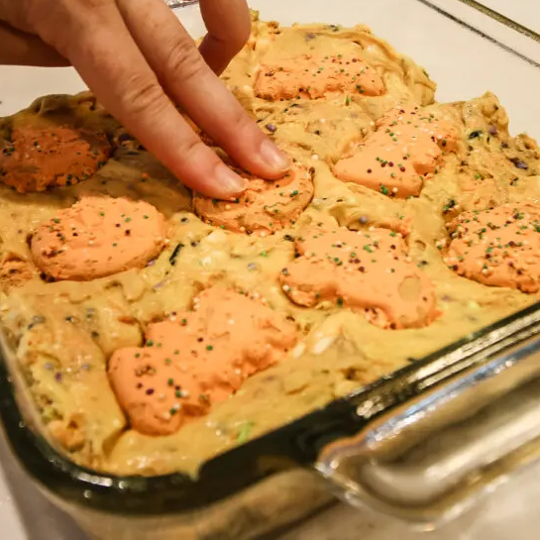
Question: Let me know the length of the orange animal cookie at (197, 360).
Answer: Around 47 mm long.

